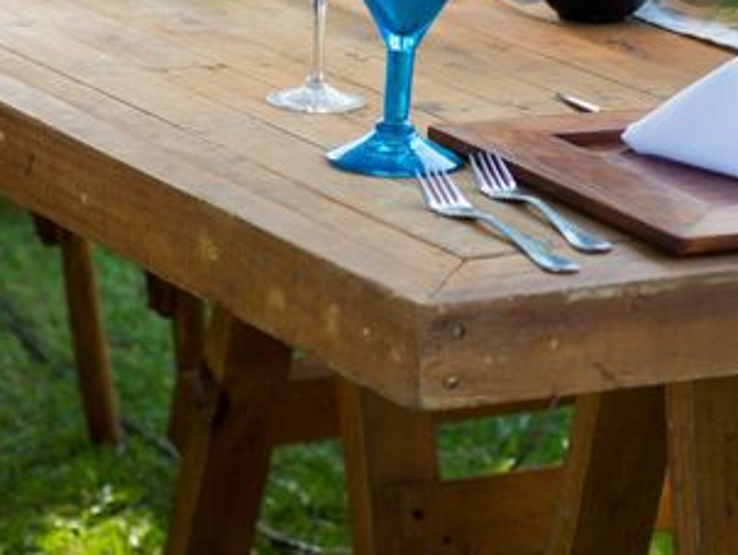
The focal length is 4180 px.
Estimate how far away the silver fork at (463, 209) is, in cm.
255.3
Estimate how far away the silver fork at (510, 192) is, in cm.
262.1
